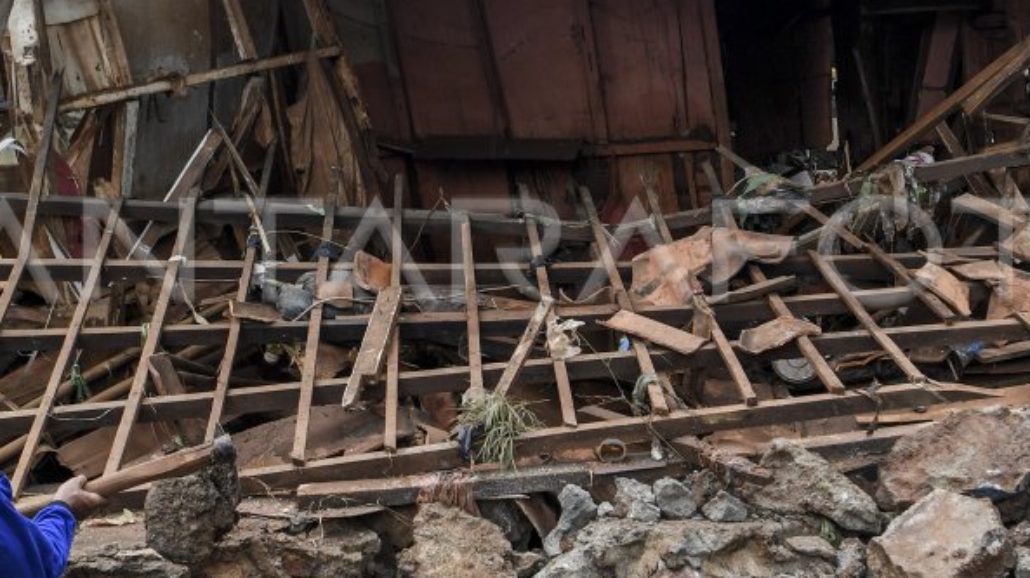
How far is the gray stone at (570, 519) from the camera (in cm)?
452.0
